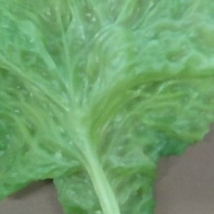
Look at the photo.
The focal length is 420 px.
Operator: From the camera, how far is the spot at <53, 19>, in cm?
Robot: 15.4 cm
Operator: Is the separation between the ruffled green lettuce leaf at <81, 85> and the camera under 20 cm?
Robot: yes
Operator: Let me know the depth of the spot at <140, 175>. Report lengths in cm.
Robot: 16.4 cm
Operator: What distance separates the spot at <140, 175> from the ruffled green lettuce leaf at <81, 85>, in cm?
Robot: 4.3 cm
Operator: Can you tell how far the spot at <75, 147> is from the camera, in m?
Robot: 0.153 m
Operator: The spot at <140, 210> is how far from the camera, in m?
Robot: 0.167 m
